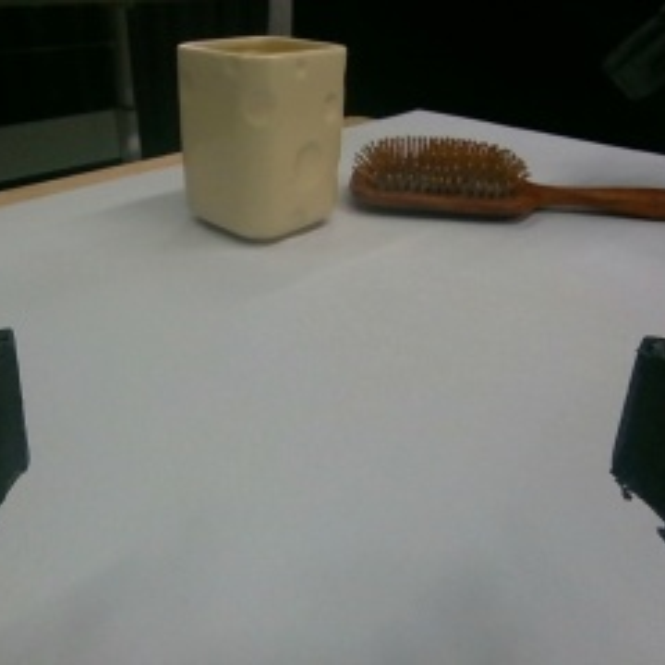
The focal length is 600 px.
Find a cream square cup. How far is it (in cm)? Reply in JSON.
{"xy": [261, 84], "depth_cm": 32.8}
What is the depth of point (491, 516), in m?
0.194
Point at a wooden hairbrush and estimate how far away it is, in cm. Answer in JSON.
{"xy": [428, 173], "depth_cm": 41.7}
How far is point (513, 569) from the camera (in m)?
0.177
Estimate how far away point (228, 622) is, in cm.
16.2
